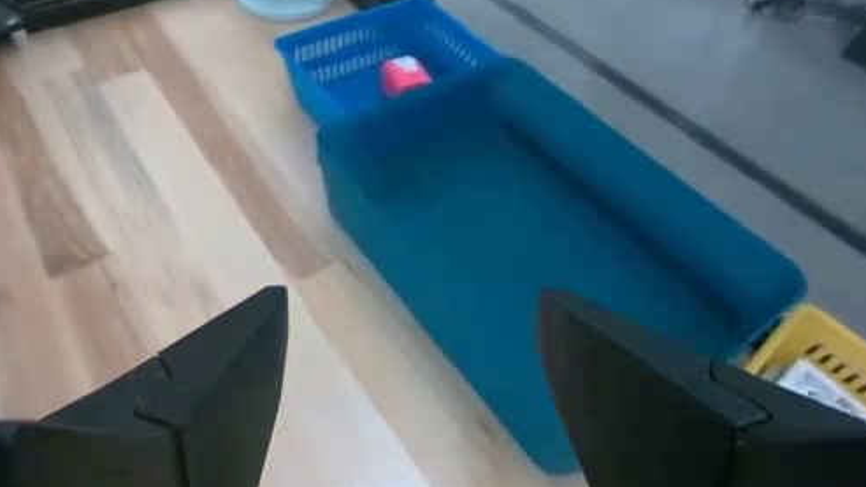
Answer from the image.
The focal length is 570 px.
Q1. Is the yellow bin located at column 812, row 338 right of the gripper or left of it?
A. left
B. right
A1. B. right

Q2. Is the small blue basket located at column 336, row 53 right of the gripper or left of it?
A. right
B. left
A2. B. left

Q3. How far ahead of the fingertips is the yellow bin located at column 812, row 338, measured along the gripper's pointing direction?
A. 10.3 inches
B. 6.9 inches
A3. B. 6.9 inches

